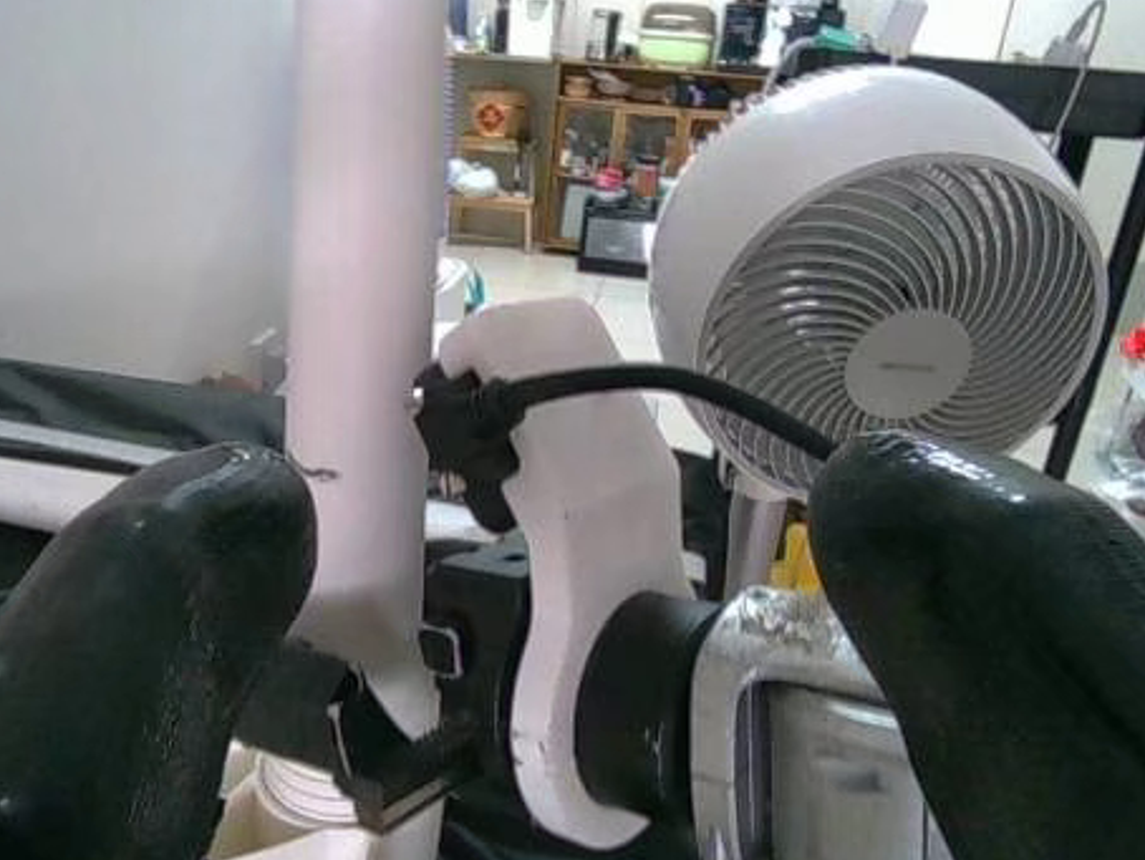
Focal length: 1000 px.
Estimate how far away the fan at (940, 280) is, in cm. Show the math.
True size ~ 20.4 cm
Edge pixels: (690, 165), (1093, 351)
Apparent size = sqrt((1093 - 690)**2 + (351 - 165)**2) = 444 px
Distance from the camera = focal length * true size / apparent size = 1000 * 20.4 / 444 = 45.9 cm
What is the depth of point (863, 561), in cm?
8.8
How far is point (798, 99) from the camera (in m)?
0.454
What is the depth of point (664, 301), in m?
0.501
